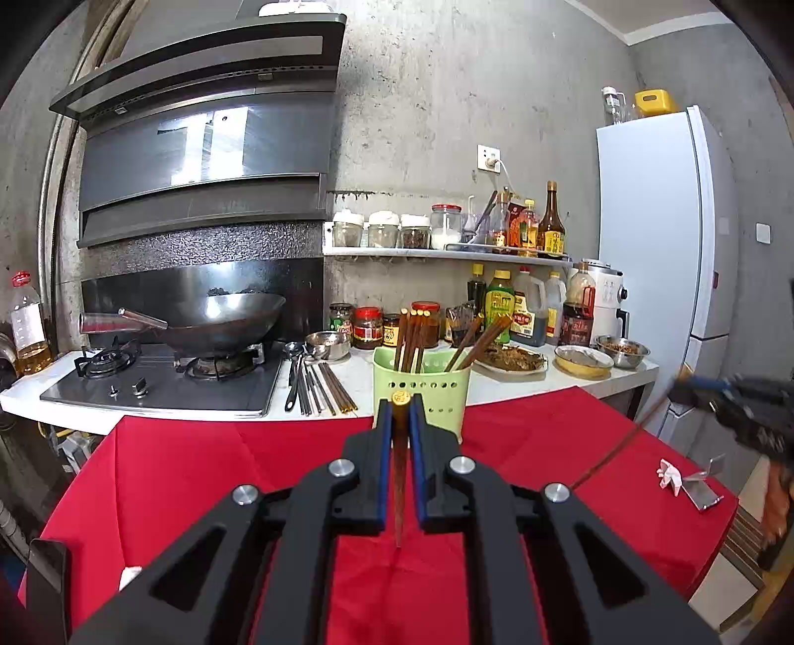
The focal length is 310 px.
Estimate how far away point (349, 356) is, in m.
0.826
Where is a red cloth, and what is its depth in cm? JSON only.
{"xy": [155, 476], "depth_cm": 29.8}
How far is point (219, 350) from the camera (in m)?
0.566
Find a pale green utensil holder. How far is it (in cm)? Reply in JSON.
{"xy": [442, 390], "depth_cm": 42.1}
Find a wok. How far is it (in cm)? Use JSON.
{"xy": [216, 325], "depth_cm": 50.5}
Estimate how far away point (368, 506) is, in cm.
6.8
